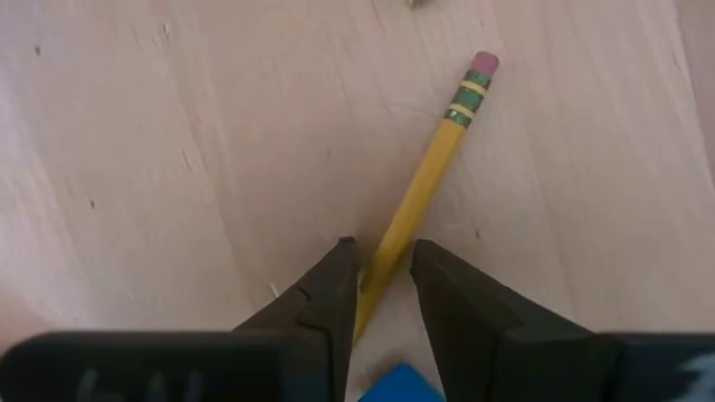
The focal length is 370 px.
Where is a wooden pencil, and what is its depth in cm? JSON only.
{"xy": [430, 168], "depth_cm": 8.9}
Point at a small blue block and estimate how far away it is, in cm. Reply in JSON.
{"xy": [390, 384], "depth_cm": 9.9}
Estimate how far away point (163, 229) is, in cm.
9.3
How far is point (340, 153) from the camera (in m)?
0.09
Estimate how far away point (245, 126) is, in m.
0.09
